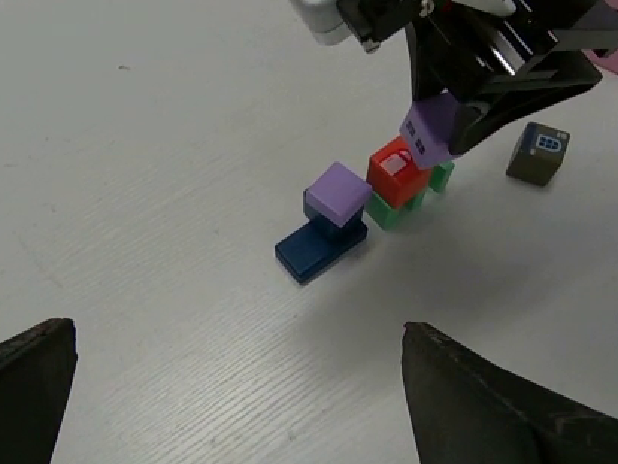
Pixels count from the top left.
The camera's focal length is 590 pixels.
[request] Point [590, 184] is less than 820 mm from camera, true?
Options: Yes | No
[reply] Yes
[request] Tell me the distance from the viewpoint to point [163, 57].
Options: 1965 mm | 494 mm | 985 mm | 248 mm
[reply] 494 mm
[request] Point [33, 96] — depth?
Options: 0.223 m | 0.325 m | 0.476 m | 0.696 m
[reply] 0.476 m
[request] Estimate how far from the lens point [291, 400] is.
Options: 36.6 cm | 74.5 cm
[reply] 36.6 cm
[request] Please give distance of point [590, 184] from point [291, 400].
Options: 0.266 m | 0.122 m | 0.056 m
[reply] 0.266 m
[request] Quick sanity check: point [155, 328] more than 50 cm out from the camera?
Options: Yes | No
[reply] No
